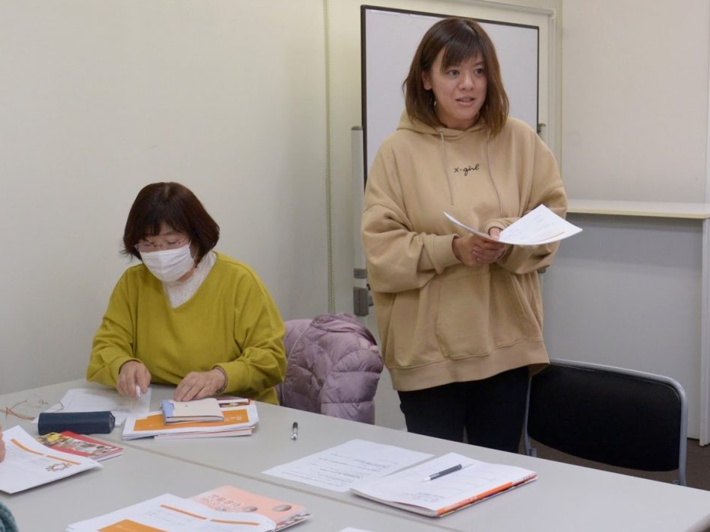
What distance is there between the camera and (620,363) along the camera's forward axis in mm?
4724

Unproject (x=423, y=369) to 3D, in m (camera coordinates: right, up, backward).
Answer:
(0.17, -0.26, -2.58)

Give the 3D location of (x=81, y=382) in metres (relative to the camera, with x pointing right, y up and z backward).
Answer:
(-0.75, -0.32, -2.97)

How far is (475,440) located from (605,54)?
3.15m

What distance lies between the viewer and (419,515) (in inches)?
72.8

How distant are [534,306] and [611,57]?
2.95 m

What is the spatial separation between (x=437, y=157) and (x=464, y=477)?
0.97 m

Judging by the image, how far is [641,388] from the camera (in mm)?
2467

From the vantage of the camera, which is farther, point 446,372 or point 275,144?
point 275,144

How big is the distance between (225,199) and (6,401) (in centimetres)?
130

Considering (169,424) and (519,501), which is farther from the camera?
(169,424)

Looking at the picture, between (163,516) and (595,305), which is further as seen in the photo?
(595,305)

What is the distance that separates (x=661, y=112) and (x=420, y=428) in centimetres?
300

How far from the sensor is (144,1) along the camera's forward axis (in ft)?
11.7

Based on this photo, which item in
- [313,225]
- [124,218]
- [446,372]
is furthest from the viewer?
[313,225]

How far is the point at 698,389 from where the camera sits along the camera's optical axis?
4491mm

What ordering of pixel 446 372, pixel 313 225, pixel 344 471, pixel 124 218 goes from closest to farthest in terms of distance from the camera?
pixel 344 471
pixel 446 372
pixel 124 218
pixel 313 225

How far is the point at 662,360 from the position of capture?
15.1 ft

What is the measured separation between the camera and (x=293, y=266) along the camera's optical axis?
413 centimetres

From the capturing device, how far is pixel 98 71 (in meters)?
3.45

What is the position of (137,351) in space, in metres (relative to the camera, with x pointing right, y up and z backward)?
(-0.58, -0.23, -2.89)

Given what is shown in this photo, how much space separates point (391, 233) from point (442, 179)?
0.20m

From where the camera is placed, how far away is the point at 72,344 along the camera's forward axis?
346 cm
